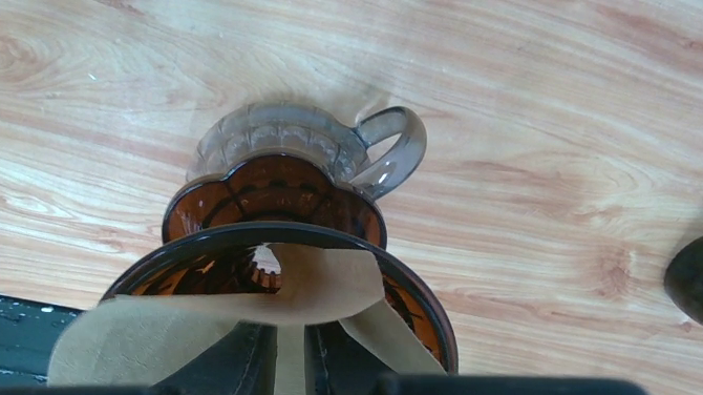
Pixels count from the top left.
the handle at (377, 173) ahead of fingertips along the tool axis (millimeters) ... 62
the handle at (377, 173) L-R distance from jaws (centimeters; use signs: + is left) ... -4.2
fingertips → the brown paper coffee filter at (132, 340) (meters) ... 0.052
